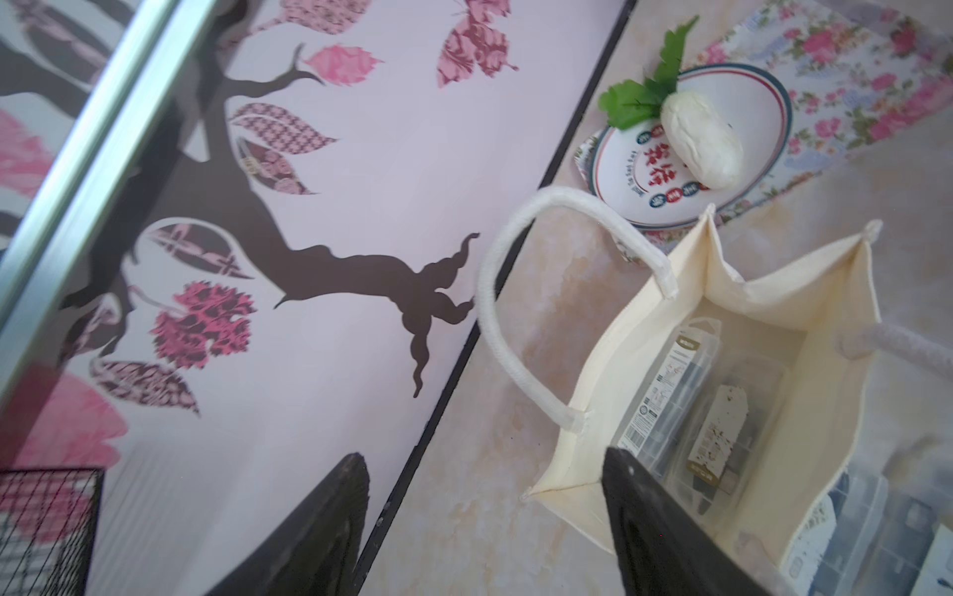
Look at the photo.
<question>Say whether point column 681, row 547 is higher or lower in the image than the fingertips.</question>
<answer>lower</answer>
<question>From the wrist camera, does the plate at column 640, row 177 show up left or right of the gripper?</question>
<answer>right</answer>
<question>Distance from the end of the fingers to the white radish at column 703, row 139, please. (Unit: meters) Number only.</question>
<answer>0.377</answer>
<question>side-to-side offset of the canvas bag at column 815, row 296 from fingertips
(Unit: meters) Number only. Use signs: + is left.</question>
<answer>-0.219</answer>
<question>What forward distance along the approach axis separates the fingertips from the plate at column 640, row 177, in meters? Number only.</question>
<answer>0.361</answer>
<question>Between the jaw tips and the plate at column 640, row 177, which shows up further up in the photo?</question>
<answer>the plate at column 640, row 177</answer>
